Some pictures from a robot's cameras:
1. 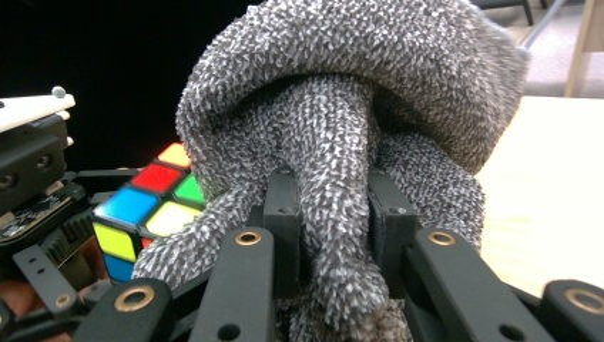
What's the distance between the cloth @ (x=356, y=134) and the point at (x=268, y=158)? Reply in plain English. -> Just about 2.8 centimeters.
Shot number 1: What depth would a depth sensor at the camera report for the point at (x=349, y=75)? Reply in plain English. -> Estimated at 8.5 centimeters.
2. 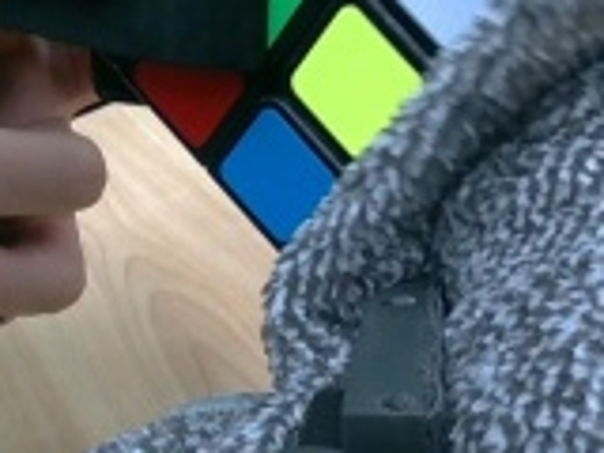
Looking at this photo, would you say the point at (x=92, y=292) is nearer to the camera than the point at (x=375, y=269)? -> No
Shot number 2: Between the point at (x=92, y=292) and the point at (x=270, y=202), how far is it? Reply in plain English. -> ~20.1 centimeters
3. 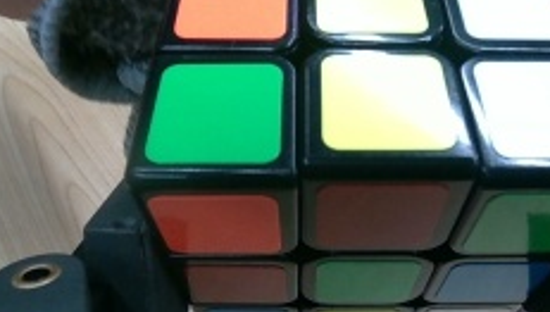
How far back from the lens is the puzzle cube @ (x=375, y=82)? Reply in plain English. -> 6.8 centimeters, roughly.
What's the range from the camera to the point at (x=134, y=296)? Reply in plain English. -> Around 7.4 centimeters.
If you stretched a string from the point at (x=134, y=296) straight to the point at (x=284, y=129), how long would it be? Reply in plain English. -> Around 3.2 centimeters.
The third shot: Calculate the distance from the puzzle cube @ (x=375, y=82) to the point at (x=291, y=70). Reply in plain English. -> Around 1.1 centimeters.
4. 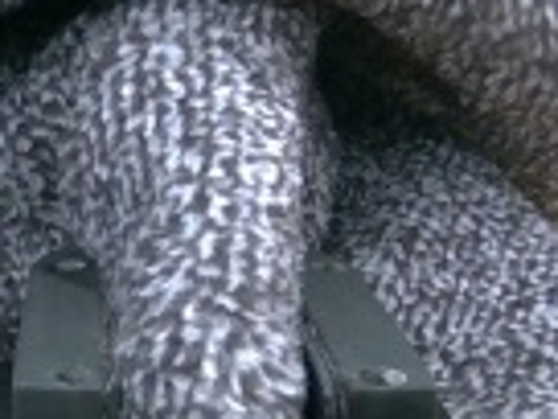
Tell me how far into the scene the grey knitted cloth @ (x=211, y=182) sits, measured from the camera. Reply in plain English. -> Its depth is about 8.1 centimeters.
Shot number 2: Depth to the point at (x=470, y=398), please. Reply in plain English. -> I'd say 7.8 centimeters.
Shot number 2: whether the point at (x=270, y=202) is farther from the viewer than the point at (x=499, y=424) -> Yes
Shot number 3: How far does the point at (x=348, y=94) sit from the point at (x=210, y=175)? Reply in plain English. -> That's roughly 2.1 centimeters.
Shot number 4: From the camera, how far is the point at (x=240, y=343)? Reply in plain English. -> Maybe 7.5 centimeters.
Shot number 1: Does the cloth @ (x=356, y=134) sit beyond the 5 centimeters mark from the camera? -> Yes
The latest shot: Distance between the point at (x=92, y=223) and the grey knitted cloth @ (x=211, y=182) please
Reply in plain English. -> Straight line: 1.4 centimeters.
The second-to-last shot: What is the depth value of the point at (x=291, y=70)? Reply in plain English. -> I'd say 7.0 centimeters.
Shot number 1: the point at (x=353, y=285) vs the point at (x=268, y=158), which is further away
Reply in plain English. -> The point at (x=268, y=158) is more distant.
